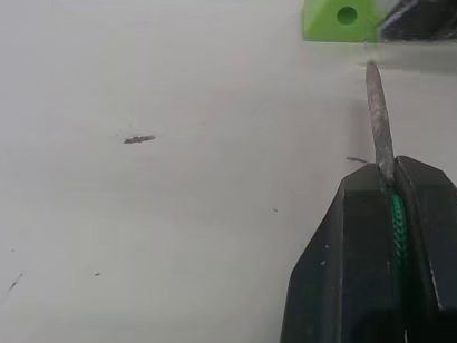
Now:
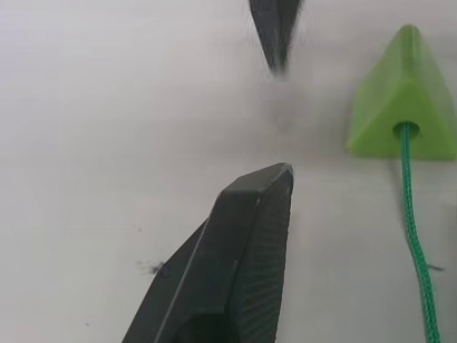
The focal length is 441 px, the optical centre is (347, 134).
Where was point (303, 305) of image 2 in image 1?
[249, 174]
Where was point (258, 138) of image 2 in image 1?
[232, 61]
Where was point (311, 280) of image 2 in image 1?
[259, 158]
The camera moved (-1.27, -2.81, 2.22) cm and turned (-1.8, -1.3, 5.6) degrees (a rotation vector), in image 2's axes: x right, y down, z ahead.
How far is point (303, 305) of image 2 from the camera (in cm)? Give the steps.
Match in image 1: (249, 174)
Lens distortion: small
Corrected for the turn = (249, 174) rotated by (1.8, 1.3, -5.6) degrees = (263, 169)
Disparity in y = 169 - 305 = -136 px
Pixels from centre = 169 - 134 = 35 px
Depth = (focal length * move down - pixels from centre * move ahead) / disparity = (441 * (-2.81) - 35 * 2.22) / (-136) = (-1239.21 - 77.7) / (-136) = -1316.91 / (-136) = 9.7 cm
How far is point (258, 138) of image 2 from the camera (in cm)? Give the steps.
Match in image 1: (232, 61)
Lens distortion: small
Corrected for the turn = (232, 61) rotated by (1.8, 1.3, -5.6) degrees = (235, 58)
Disparity in y = 58 - 138 = -80 px
Pixels from centre = 58 - 134 = -76 px
Depth = (focal length * move down - pixels from centre * move ahead) / disparity = (441 * (-2.81) - (-76) * 2.22) / (-80) = (-1239.21 - (-168.72)) / (-80) = -1070.49 / (-80) = 13.4 cm
